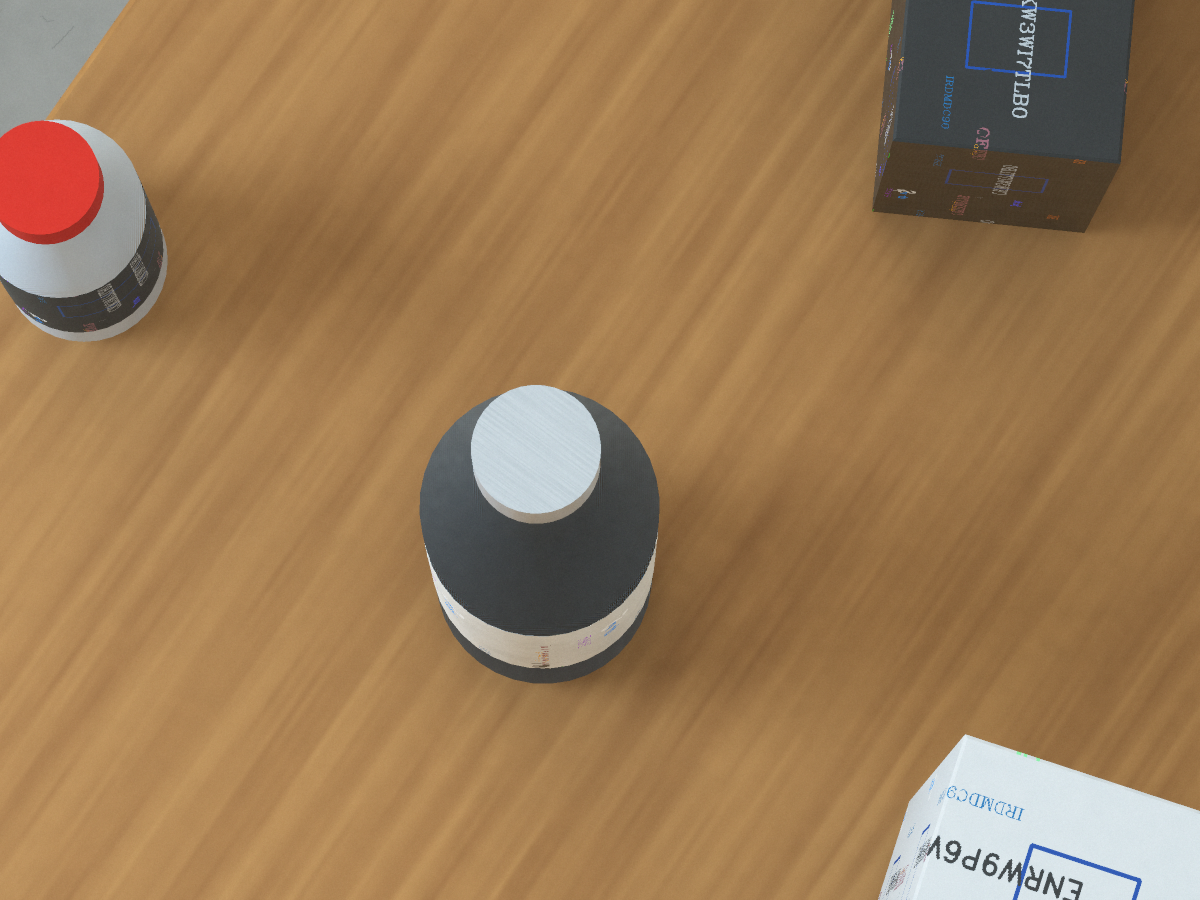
sensor-to-bottle at pixel (76, 231) distance = 4.1 feet.
the spot at (38, 497) distance from viewpoint = 4.4 feet.
distance camera to the spot at (533, 84) = 4.5 feet.
the spot at (41, 801) camera range = 4.3 feet.
farther target (the spot at (44, 94), the spot at (29, 188)) = The spot at (44, 94).
the bottle at pixel (76, 231) ↔ the spot at (441, 456) distance = 0.4 feet.
distance the spot at (41, 801) to the spot at (29, 188) = 0.6 feet.
sensor-to-spot at (914, 817) distance = 4.1 feet.
